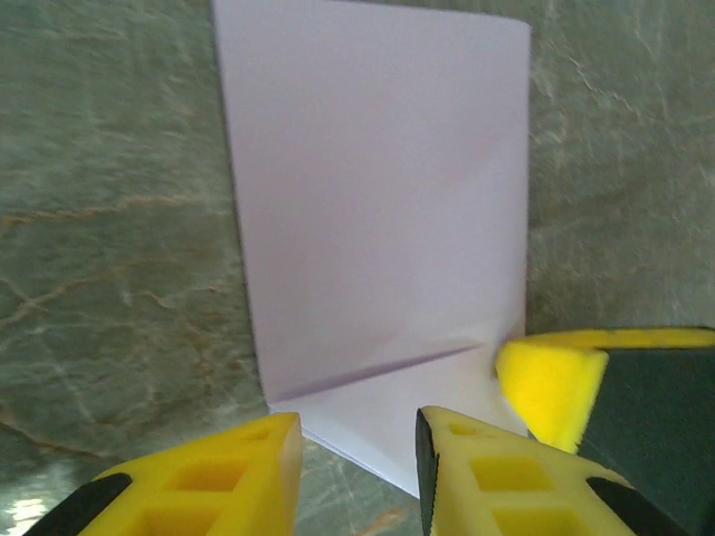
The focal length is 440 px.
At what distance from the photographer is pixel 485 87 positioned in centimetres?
13.5

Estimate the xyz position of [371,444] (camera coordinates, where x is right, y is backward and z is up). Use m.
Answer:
(0.006, -0.130, -0.052)

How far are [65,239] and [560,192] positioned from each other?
0.501ft

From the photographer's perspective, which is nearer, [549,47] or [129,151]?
[129,151]

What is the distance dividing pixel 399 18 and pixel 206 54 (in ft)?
0.177

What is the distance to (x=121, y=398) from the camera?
0.311 feet

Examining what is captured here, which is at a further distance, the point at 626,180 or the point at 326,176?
the point at 626,180

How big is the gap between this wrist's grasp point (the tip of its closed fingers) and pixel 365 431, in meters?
0.037

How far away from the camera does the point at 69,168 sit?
8.5 cm

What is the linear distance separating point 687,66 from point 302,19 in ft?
0.605

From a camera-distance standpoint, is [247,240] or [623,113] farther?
[623,113]

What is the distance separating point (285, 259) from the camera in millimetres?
110

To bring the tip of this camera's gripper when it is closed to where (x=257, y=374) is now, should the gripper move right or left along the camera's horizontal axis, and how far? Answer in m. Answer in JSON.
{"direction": "left", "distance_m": 0.025}

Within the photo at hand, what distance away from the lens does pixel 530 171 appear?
150mm

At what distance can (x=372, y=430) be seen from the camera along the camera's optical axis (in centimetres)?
12.9

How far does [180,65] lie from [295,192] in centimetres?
3.7

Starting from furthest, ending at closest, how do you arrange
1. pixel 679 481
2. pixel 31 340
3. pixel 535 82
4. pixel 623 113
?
pixel 623 113
pixel 535 82
pixel 679 481
pixel 31 340

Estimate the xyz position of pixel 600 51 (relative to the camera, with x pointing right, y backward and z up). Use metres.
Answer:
(0.092, -0.161, 0.080)

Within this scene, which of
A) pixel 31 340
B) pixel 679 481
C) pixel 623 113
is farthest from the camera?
pixel 623 113

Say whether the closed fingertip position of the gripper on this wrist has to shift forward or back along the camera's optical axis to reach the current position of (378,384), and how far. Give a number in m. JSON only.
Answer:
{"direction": "forward", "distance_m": 0.035}

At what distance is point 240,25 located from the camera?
0.321 ft

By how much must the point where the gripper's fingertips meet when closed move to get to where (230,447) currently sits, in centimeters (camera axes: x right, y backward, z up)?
(-2.2, 2.0, 0.5)

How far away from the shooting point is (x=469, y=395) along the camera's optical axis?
14.8 centimetres

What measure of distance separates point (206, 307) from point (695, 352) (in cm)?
11.9

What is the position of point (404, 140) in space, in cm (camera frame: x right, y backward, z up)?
(1.5, -12.3, 3.6)

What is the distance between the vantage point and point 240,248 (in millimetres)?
104

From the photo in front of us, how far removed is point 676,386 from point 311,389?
3.63 inches
